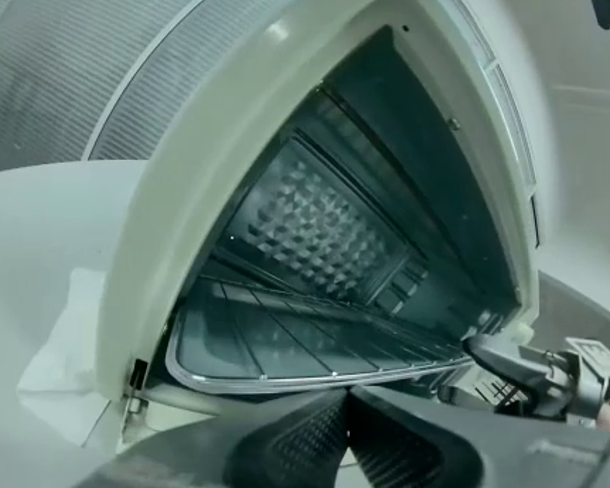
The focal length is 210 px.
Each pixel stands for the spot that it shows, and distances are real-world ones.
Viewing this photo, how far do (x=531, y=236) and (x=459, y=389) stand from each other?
176 mm

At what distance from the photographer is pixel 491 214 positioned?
11.4cm

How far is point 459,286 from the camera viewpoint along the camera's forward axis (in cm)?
26.0

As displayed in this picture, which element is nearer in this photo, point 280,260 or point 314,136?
point 314,136

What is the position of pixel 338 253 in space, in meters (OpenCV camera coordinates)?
(0.058, 0.017, 0.362)

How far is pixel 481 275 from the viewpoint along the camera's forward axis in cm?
19.9

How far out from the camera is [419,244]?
32.0cm

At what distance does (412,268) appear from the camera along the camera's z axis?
13.79 inches

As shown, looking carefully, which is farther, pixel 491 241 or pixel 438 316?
pixel 438 316

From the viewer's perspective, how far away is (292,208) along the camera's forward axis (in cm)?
32.0

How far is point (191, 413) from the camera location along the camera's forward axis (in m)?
0.097

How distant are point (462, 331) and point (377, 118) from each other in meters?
0.276

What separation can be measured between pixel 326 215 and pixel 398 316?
20.8 cm

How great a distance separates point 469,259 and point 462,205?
9.9 cm

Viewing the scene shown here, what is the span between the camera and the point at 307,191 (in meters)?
0.316

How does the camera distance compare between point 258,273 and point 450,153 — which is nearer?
point 450,153

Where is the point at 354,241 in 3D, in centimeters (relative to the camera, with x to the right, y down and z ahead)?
(8.5, -0.6, 36.1)
